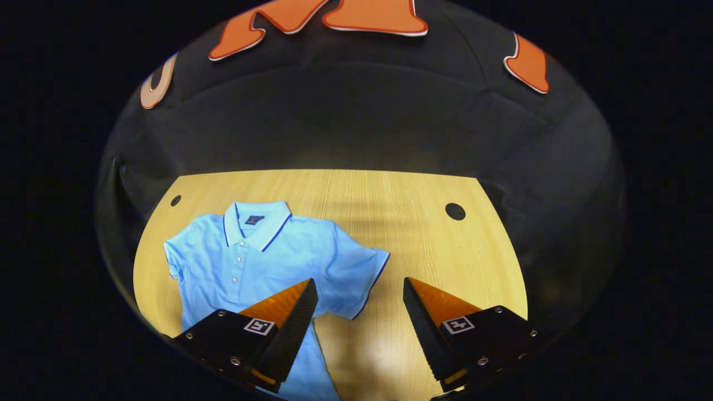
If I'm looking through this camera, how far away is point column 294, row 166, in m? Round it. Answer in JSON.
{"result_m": 0.44}
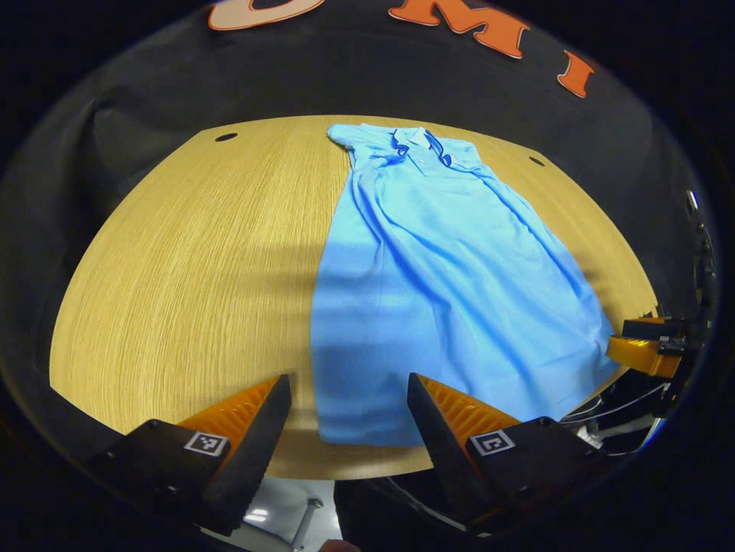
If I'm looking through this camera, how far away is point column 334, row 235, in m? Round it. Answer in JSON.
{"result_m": 0.24}
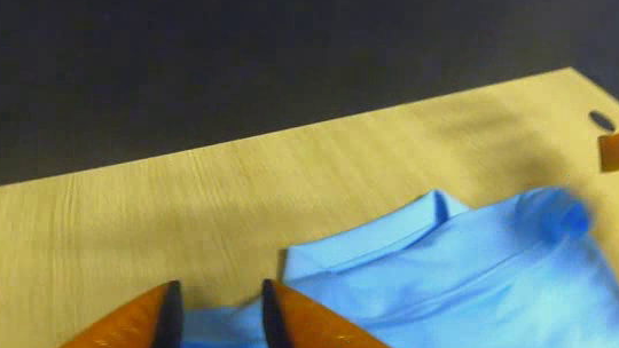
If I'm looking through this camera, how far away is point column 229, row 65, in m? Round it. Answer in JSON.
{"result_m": 0.24}
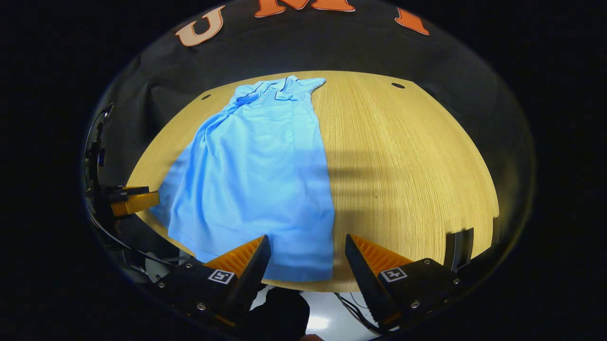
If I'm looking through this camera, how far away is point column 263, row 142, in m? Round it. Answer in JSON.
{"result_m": 0.25}
